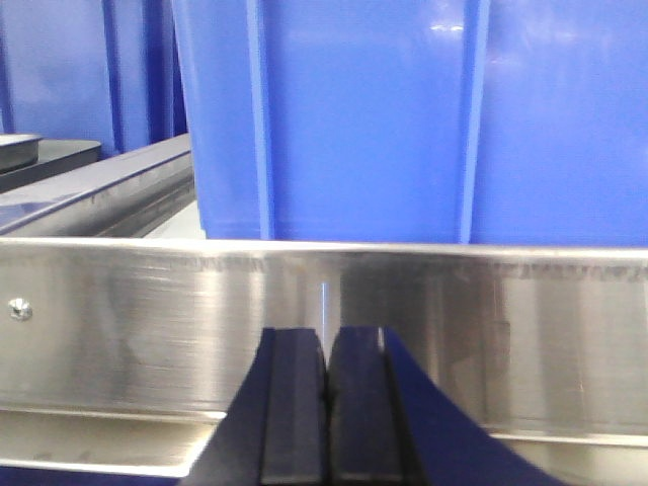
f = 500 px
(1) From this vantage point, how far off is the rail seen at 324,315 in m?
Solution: 0.198 meters
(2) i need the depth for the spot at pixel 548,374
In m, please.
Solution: 0.187 meters
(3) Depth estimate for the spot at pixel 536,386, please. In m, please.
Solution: 0.188 meters
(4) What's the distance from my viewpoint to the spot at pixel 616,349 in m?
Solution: 0.184 meters
